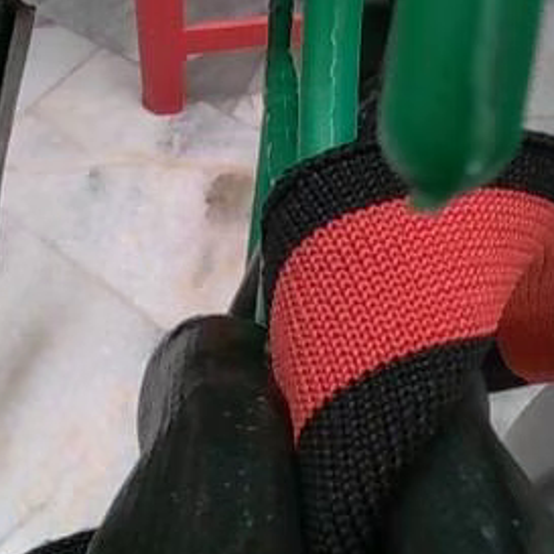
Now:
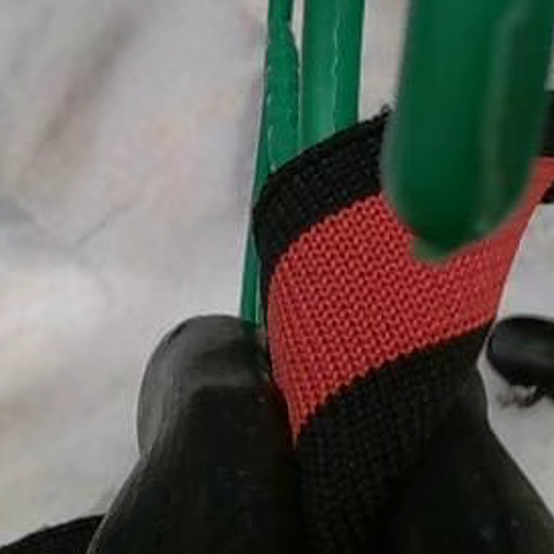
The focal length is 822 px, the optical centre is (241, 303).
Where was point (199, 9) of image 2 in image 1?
[109, 318]
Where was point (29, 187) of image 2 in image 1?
out of view
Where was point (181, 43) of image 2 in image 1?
[93, 349]
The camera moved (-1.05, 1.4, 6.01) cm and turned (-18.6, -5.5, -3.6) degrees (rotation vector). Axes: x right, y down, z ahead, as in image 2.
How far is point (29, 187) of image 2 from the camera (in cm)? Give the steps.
In image 1: out of view, so can't triangulate
Estimated depth ≈ 87.6 cm
